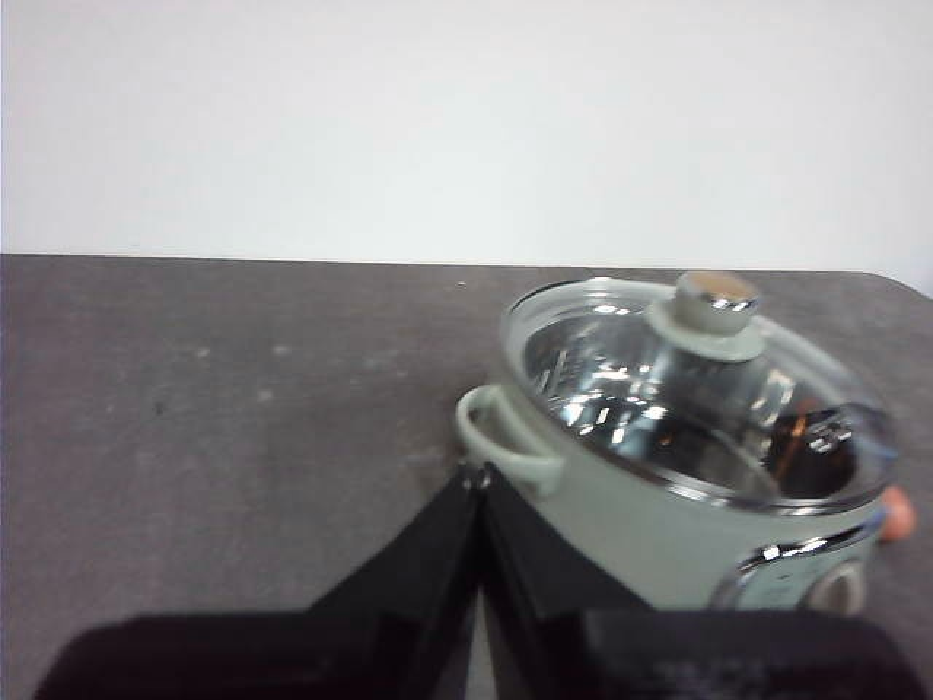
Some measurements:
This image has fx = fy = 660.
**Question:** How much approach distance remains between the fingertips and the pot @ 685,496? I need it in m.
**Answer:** 0.148

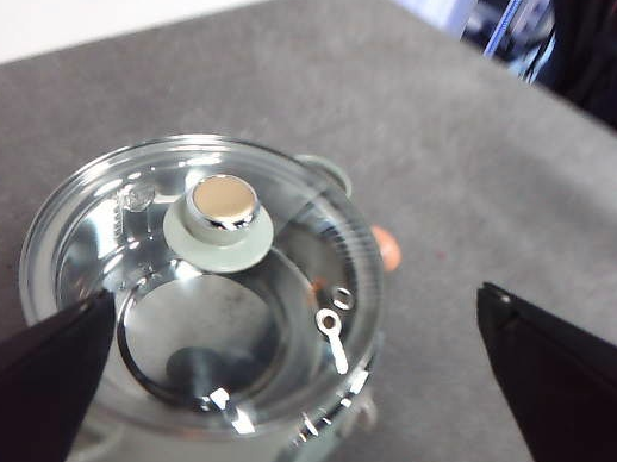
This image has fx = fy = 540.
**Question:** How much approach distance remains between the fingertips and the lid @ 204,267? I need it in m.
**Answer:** 0.180

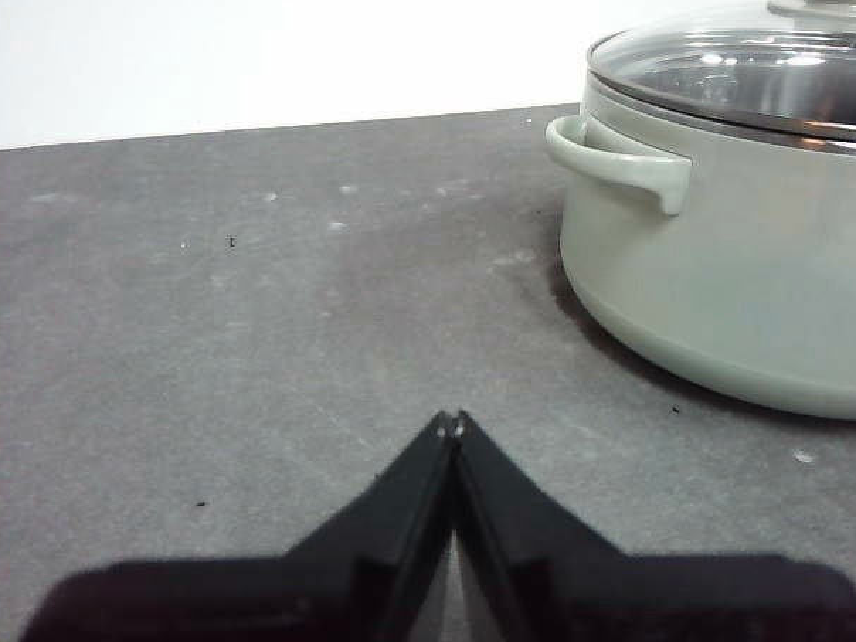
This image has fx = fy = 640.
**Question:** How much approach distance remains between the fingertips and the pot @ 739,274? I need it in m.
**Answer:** 0.134

